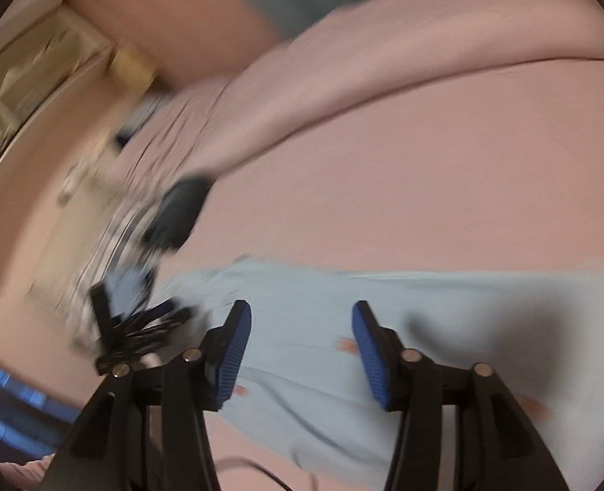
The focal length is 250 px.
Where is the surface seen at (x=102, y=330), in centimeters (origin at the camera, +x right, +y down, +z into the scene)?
(-25.4, 10.9, 23.8)

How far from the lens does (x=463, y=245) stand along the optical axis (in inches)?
6.03

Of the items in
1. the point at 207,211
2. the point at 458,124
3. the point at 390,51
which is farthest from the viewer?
the point at 207,211

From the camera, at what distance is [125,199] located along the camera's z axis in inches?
33.01

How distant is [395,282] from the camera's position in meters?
0.175

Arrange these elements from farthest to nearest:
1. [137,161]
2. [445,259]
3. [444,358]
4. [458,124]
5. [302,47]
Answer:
[137,161]
[302,47]
[458,124]
[445,259]
[444,358]

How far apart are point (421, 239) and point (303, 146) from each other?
0.290 metres

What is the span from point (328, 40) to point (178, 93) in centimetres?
117.6

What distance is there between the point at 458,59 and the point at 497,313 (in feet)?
1.050

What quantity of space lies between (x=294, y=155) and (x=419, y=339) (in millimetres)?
351

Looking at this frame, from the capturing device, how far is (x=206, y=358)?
0.257ft

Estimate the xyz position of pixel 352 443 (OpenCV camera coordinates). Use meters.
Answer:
(0.032, 0.129, 0.126)

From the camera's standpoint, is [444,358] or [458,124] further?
[458,124]

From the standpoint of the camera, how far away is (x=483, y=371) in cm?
6.2

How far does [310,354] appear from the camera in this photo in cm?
18.8

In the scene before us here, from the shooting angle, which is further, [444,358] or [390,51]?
[390,51]

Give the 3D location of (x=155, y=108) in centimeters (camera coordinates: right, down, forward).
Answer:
(-83.1, -76.8, 111.3)

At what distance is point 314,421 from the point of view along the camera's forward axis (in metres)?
0.152

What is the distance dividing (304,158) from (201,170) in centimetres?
37.3

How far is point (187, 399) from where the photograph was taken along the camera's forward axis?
0.190 ft

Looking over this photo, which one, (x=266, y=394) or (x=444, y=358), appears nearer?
(x=444, y=358)

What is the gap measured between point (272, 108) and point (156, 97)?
1293 mm

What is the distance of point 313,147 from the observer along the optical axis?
377 mm
